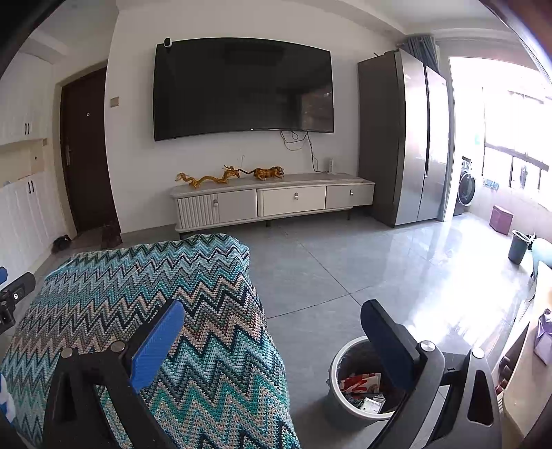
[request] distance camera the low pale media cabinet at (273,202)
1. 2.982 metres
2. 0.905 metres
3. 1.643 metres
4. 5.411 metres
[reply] 3
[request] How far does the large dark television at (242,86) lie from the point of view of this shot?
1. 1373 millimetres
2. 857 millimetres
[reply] 1
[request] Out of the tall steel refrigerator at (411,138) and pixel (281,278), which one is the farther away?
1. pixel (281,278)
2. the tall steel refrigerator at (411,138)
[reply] 2
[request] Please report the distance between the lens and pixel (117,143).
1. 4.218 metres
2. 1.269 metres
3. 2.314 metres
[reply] 2
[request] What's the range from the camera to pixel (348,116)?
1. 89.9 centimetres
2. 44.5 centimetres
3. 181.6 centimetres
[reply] 3
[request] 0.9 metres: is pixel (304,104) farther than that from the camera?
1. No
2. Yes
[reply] 2
